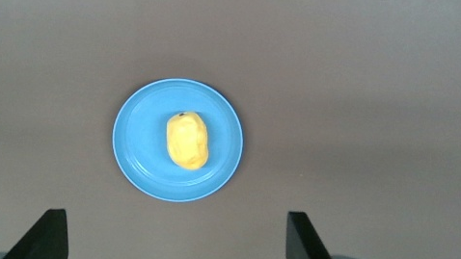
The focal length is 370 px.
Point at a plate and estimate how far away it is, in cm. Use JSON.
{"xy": [139, 133], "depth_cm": 58.6}
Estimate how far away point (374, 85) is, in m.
0.572
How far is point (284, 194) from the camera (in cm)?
61.0
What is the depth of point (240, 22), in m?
0.556
